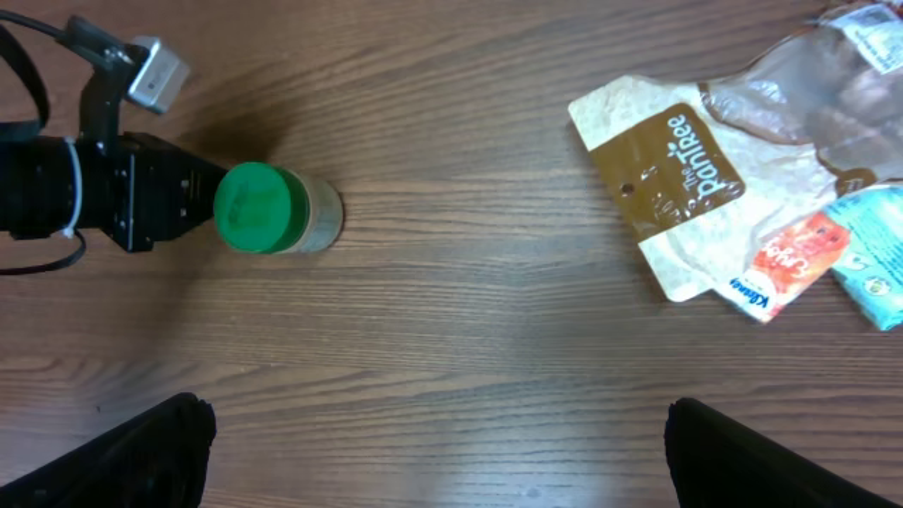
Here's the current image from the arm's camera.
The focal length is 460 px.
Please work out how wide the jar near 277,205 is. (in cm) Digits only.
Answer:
6
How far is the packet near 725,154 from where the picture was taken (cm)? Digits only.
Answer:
26
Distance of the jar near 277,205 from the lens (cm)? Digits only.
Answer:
33
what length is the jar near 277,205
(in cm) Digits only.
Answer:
10
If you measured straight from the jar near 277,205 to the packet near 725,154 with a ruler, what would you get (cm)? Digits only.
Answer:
29
